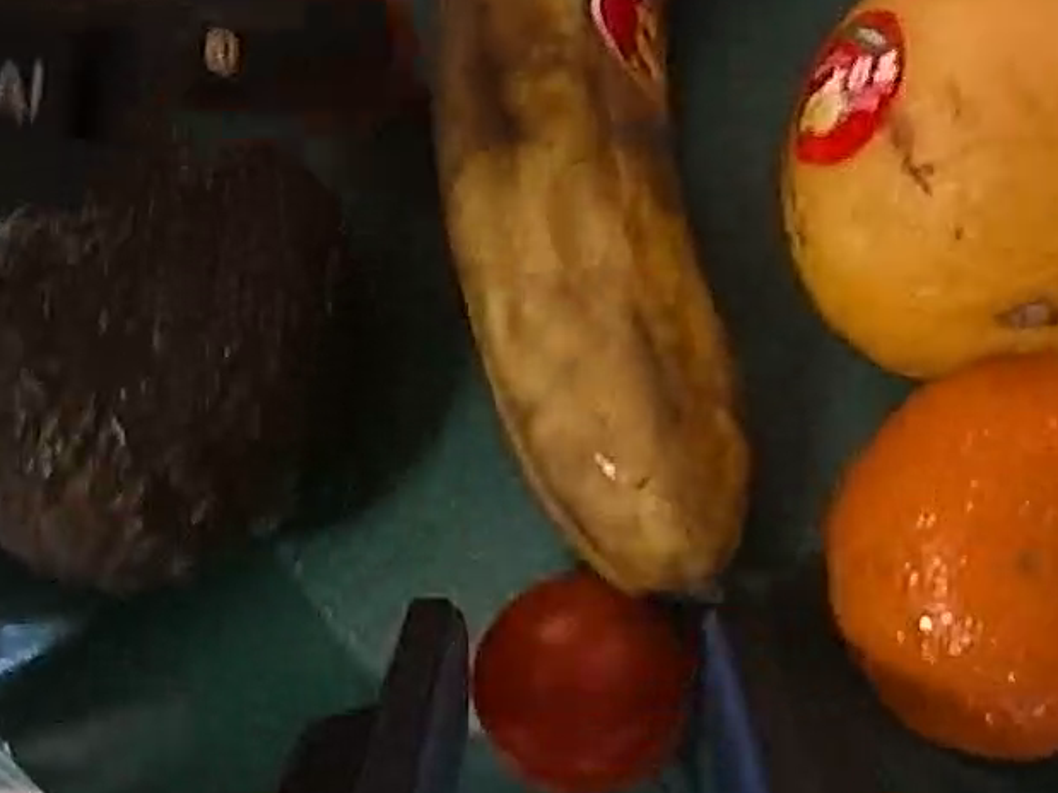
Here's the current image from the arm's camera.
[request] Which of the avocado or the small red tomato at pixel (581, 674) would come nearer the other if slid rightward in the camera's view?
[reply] the avocado
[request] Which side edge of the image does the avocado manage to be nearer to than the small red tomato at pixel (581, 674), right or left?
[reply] left
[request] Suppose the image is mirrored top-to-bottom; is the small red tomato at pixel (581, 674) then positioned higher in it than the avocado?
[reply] yes
